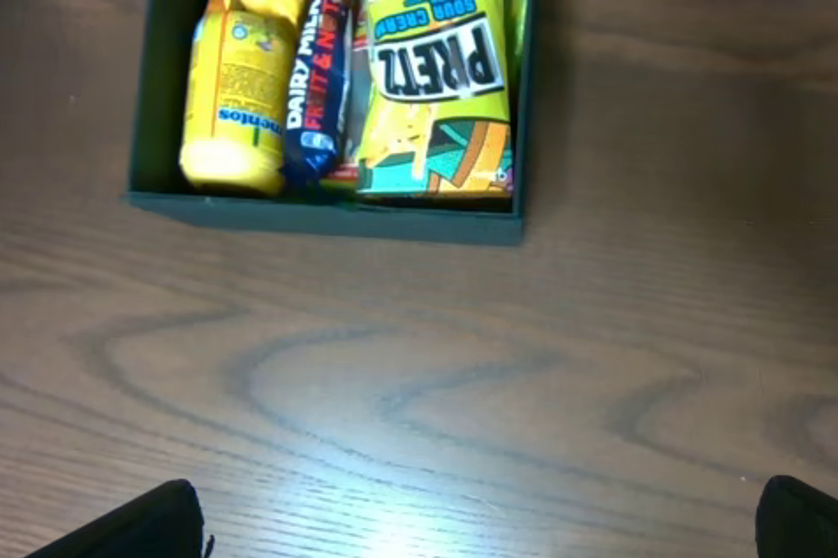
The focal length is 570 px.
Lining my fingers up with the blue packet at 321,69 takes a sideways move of 8.2 cm to the left.
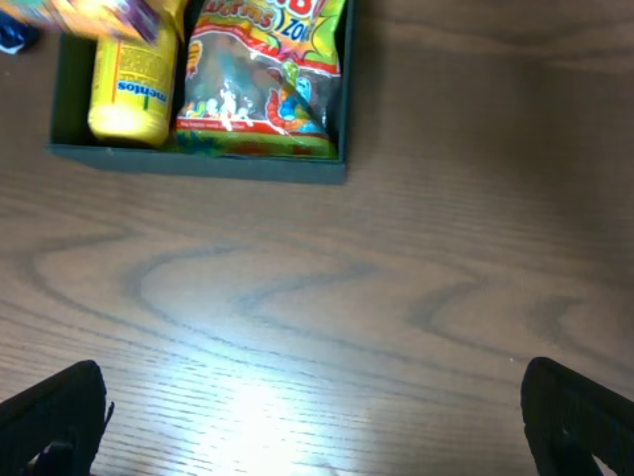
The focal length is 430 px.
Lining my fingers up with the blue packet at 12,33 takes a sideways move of 24.1 cm to the left.
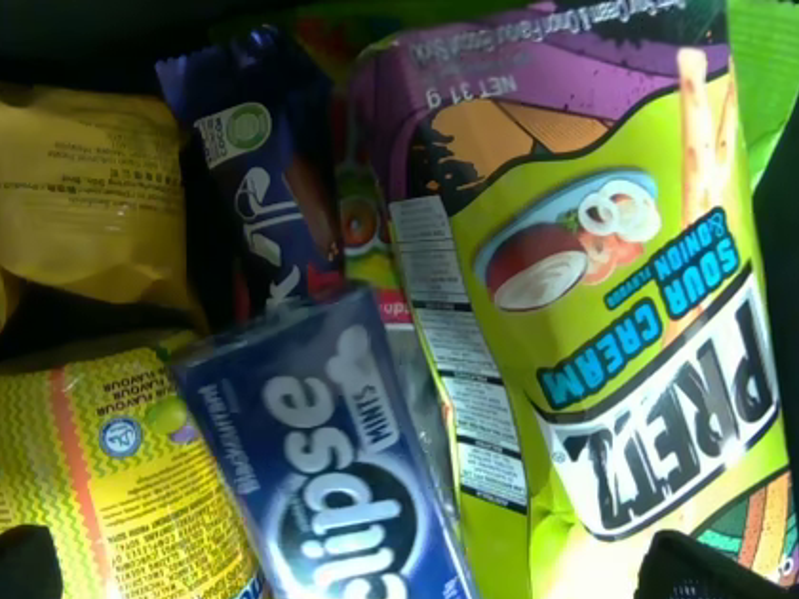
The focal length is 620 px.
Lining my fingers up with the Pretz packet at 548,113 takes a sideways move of 3.8 cm to the right.
